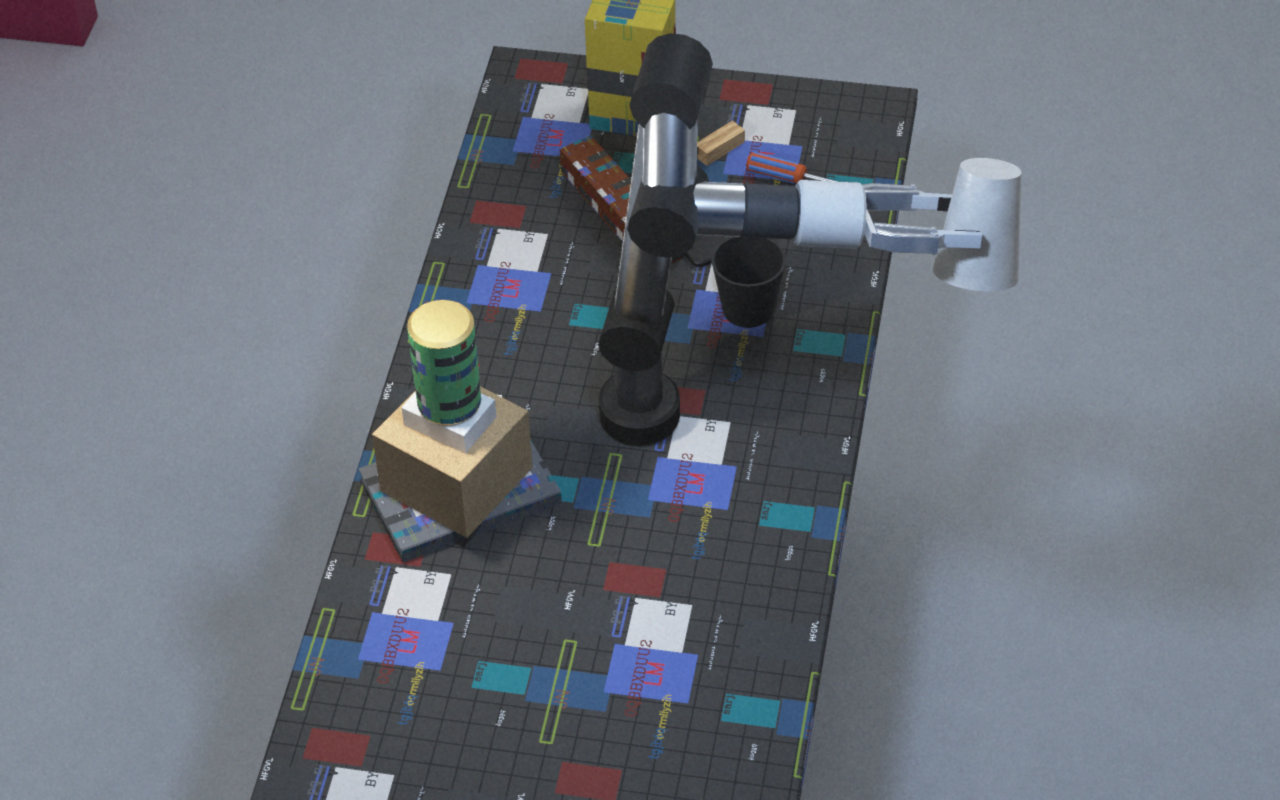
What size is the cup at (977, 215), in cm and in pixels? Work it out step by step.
True size: about 12.7 cm
Opposite edges: (975, 290), (979, 158)
Apparent size = sqrt((979 - 975)^2 + (290 - 158)^2) = 132 px
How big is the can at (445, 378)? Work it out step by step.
True size: about 13.2 cm
Opposite edges: (438, 300), (450, 424)
Apparent size = sqrt((450 - 438)^2 + (424 - 300)^2) = 125 px
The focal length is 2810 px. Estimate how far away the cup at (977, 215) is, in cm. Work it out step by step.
Depth = focal length * true size / apparent size = 2810 * 12.7 / 132 = 270.4 cm
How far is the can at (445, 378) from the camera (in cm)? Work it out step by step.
Depth = focal length * true size / apparent size = 2810 * 13.2 / 125 = 296.7 cm
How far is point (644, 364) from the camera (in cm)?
292.8
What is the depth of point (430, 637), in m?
2.855
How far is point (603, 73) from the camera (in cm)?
328.5
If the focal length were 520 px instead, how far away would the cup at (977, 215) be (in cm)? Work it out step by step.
Depth = focal length * true size / apparent size = 520 * 12.7 / 132 = 50.0 cm
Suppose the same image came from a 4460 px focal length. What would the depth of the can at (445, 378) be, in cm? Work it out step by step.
Depth = focal length * true size / apparent size = 4460 * 13.2 / 125 = 471.0 cm
